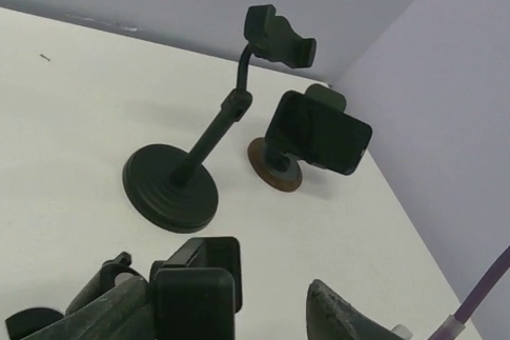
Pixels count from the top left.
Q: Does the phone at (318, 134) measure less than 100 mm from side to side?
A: Yes.
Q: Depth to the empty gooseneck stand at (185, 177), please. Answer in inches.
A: 19.3 in.
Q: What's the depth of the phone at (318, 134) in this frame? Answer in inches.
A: 23.0 in.
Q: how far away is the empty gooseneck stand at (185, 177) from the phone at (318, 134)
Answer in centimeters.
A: 19.6 cm.
